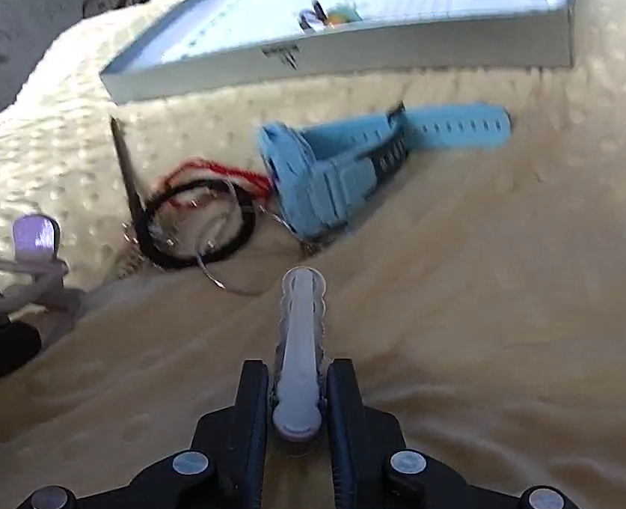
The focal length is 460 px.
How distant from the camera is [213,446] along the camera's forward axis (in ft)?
0.269

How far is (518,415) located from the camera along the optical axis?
106 millimetres

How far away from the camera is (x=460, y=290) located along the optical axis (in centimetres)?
14.2

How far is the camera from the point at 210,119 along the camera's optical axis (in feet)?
0.875

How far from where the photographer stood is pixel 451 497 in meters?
0.066

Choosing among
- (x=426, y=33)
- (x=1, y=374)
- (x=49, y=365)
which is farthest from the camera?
(x=426, y=33)

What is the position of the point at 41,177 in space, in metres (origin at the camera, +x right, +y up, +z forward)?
(-0.196, 0.056, 0.289)

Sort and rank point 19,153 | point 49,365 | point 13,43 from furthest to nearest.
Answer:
1. point 13,43
2. point 19,153
3. point 49,365

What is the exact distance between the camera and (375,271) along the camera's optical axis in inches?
6.30

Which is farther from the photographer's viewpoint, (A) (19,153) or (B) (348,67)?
(A) (19,153)

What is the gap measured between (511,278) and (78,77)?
0.442 metres

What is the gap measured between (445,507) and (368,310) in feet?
0.287

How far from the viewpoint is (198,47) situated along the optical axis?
14.56 inches

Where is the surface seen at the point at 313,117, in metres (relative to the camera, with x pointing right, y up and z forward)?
(0.000, 0.073, 0.240)

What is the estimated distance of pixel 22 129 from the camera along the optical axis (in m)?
0.350

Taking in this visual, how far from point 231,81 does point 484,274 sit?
216mm

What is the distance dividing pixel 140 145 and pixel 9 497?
21.9 centimetres

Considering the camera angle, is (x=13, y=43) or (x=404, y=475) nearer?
(x=404, y=475)

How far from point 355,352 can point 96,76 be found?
0.397 meters

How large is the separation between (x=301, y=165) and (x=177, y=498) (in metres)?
0.127

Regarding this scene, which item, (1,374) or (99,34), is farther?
(99,34)

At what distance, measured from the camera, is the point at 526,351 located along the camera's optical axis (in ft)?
0.391

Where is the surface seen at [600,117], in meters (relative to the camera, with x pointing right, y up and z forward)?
(0.135, 0.064, 0.178)
